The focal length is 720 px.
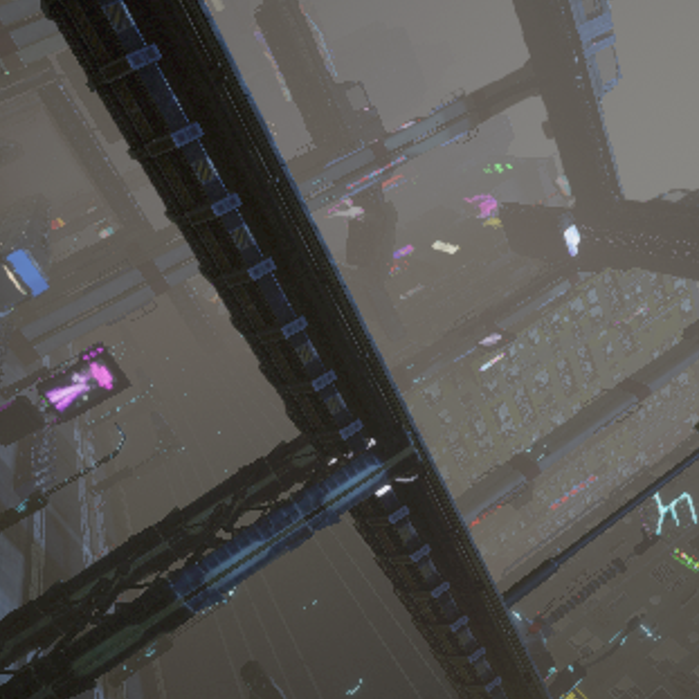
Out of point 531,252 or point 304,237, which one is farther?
point 531,252

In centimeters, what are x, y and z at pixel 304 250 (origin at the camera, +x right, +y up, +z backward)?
(-85, 208, -1610)

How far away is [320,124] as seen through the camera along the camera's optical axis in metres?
65.0

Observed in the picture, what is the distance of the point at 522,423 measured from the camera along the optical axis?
77222mm

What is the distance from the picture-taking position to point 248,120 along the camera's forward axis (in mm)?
14217

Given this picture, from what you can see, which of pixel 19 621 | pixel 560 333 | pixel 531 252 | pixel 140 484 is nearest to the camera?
pixel 19 621

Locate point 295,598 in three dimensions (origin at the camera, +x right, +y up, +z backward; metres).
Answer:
(-2.40, -12.10, -34.58)

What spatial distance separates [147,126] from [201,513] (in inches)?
359

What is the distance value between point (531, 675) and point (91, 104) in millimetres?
63447

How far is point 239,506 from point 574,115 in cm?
4559

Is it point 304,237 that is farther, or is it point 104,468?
point 104,468

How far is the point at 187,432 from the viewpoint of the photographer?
57.6 meters

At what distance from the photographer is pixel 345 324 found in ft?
50.1

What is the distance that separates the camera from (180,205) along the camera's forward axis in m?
14.6

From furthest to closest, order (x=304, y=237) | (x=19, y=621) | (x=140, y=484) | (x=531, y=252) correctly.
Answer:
(x=531, y=252) > (x=140, y=484) > (x=19, y=621) > (x=304, y=237)

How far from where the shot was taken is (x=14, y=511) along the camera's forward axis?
25622 millimetres

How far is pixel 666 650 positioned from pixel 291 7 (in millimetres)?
54170

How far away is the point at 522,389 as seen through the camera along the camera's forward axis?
7749 cm

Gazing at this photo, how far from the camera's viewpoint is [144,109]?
13.6 m

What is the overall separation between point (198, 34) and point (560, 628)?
119 feet

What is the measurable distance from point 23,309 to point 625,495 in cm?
4554

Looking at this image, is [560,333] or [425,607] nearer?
[425,607]

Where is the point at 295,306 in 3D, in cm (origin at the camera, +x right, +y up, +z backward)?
(-101, 84, -1549)
